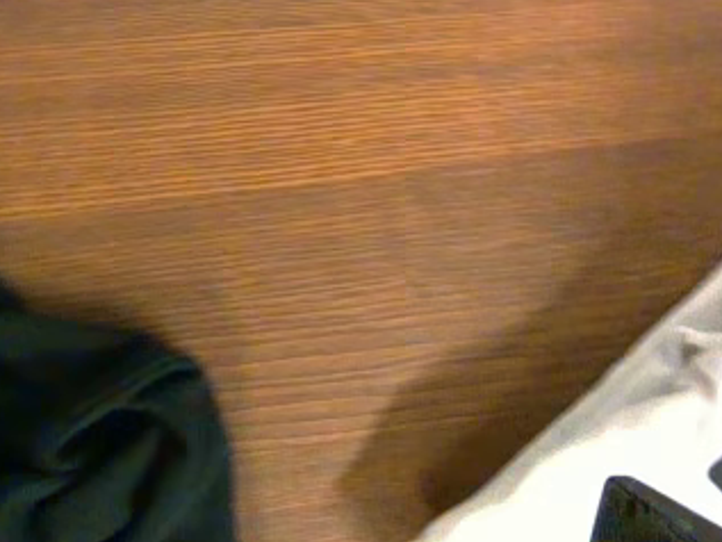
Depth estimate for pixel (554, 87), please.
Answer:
About 32.5 centimeters
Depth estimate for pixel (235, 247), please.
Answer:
About 29.5 centimeters
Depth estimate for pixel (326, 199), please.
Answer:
About 30.3 centimeters
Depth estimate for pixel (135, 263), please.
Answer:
About 28.6 centimeters
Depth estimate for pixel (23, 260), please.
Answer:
About 27.7 centimeters
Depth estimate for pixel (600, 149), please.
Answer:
About 32.8 centimeters
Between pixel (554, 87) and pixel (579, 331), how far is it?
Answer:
About 10.3 centimeters
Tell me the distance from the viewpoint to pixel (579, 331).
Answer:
About 32.3 centimeters
